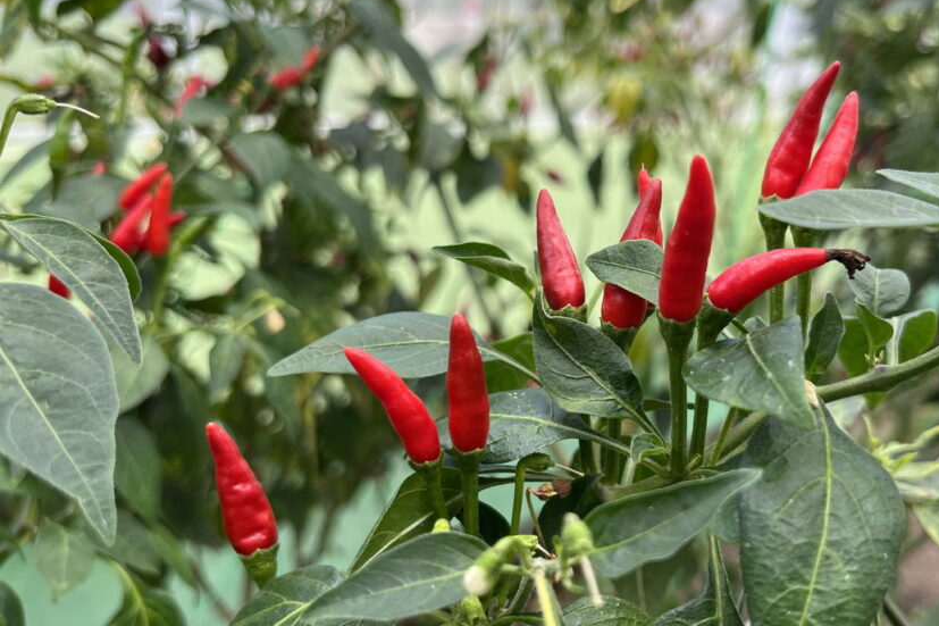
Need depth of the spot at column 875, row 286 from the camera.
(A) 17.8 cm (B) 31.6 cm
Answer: (B) 31.6 cm
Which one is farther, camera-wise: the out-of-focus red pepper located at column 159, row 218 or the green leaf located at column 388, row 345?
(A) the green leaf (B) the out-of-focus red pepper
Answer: (B) the out-of-focus red pepper
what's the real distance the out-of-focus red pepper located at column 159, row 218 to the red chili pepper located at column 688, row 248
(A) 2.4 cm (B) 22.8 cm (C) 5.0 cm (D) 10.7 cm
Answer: (B) 22.8 cm
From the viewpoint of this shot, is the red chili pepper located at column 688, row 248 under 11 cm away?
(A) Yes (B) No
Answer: (B) No
